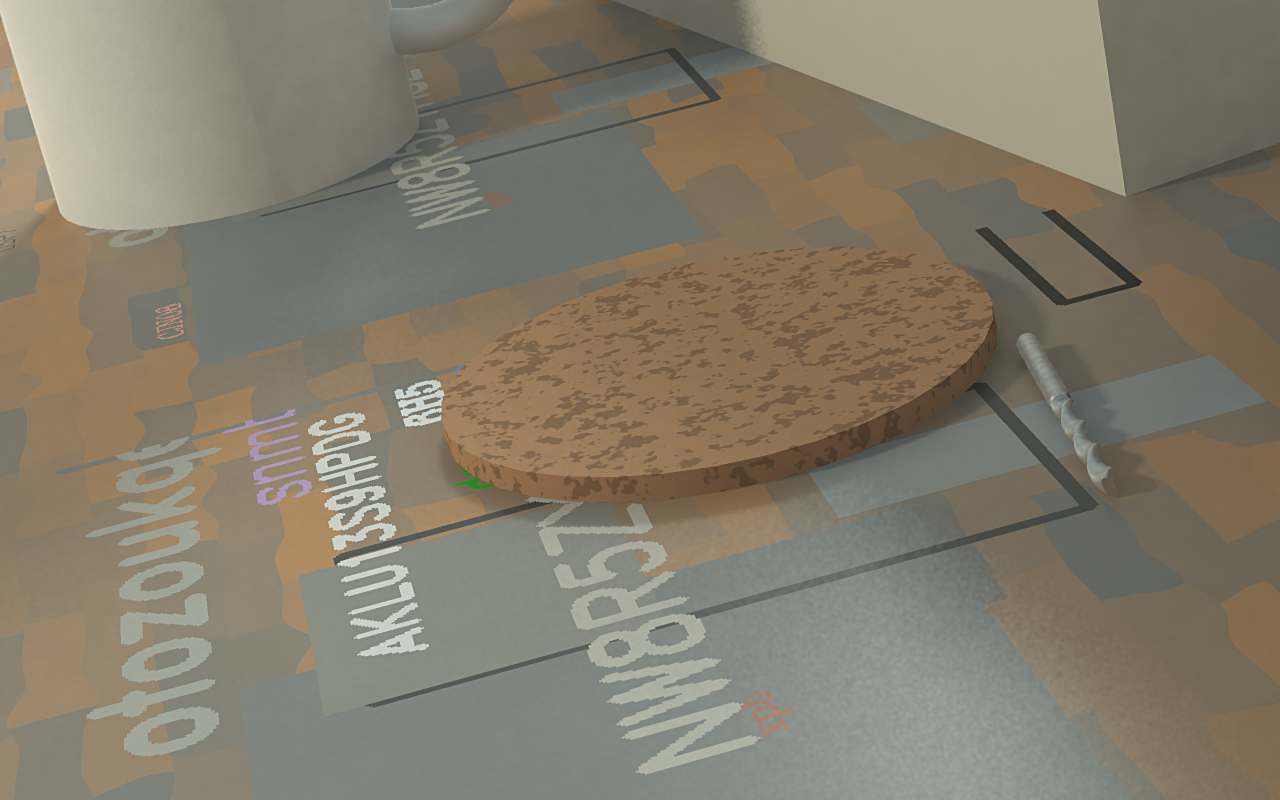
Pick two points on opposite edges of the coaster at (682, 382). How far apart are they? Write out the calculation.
Real span ≈ 8.5 cm
Endpoints: (445, 433), (994, 315)
Span in pixels = √((994 - 445)² + (433 - 315)²) = 562 px
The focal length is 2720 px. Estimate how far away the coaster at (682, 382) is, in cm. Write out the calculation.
Distance from the camera = focal length · real span / span in pixels = 2720 · 8.5 / 562 = 41.1 cm
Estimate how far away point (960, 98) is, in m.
0.504
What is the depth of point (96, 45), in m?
0.545
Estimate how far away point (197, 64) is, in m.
0.544
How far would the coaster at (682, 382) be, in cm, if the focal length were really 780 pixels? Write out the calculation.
Distance from the camera = focal length · real span / span in pixels = 780 · 8.5 / 562 = 11.8 cm
